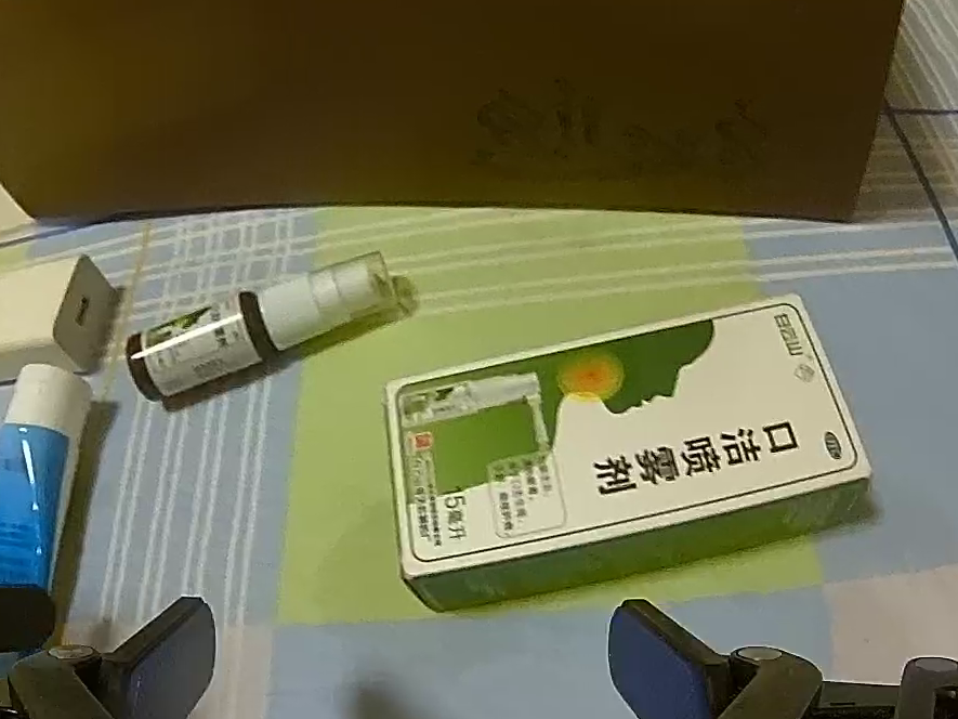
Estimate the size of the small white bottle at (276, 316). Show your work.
Physical size ≈ 8.8 cm
Opposite edges: (131, 374), (387, 273)
Size in the image = sqrt((387 - 131)^2 + (374 - 273)^2) = 275 px
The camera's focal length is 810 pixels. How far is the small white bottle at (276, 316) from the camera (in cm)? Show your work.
Distance from the camera = focal length * physical size / size in the image = 810 * 8.8 / 275 = 25.9 cm
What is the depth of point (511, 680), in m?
0.197
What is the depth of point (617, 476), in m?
0.184
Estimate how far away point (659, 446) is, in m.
0.184
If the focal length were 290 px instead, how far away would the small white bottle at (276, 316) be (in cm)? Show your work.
Distance from the camera = focal length * physical size / size in the image = 290 * 8.8 / 275 = 9.3 cm
